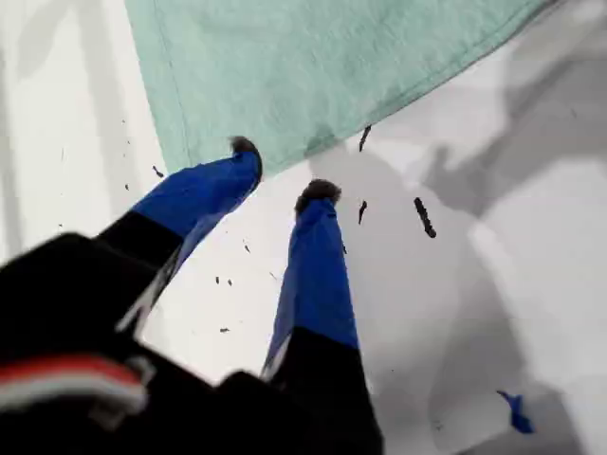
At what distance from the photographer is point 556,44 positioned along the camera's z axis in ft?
0.41

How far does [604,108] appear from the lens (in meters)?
0.12

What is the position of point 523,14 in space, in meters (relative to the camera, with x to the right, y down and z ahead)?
(0.060, -0.057, 0.126)

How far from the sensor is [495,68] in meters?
0.13

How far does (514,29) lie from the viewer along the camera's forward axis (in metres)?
0.13

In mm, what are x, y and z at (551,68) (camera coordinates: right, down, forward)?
(67, -42, 125)

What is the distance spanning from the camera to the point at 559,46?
123 millimetres

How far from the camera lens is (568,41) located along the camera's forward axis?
4.81 inches

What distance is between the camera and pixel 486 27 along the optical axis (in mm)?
131

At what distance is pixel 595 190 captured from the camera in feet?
0.41

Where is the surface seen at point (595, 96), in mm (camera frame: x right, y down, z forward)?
(76, -34, 121)

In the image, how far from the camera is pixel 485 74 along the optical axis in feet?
0.44
